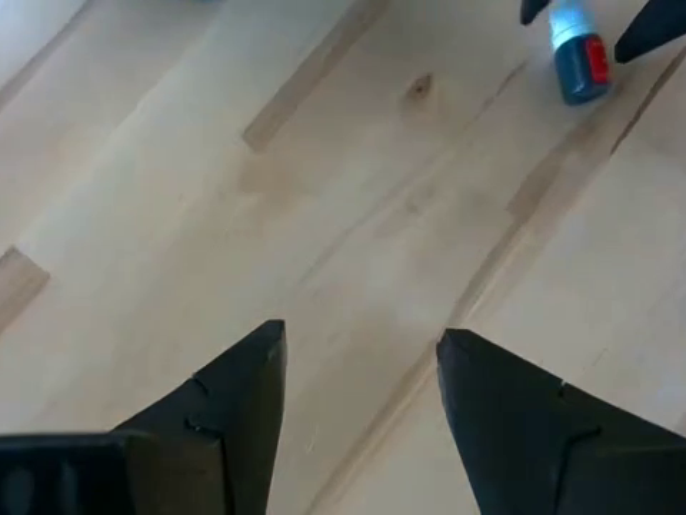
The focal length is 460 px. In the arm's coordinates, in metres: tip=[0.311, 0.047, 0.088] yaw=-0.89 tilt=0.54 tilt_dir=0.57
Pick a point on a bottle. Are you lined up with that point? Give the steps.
Bottle: pixel (582, 63)
Going straight down, the gripper lands at: (336, 345)
Gap right in the image ≈ 0.100 m
Gap up in the image ≈ 0.114 m
Image right, in the arm's axes = (cos(yaw), sin(yaw)) = (cos(-0.89), sin(-0.89)) = (0.629, -0.777)
Image up, in the arm's axes = (-sin(yaw), cos(yaw)) = (0.777, 0.629)
Move = gap right × image right + gap up × image up = 0.100 × (0.629, -0.777) + 0.114 × (0.777, 0.629) = (0.151, -0.006) m
Goal = tip + move = (0.311, 0.047) + (0.151, -0.006) = (0.462, 0.041) m
Distance to move = √(0.151² + (-0.006)²) = 0.151 m
Lined up (within 0.02 m)? 0.151 ≥ 0.02, so no
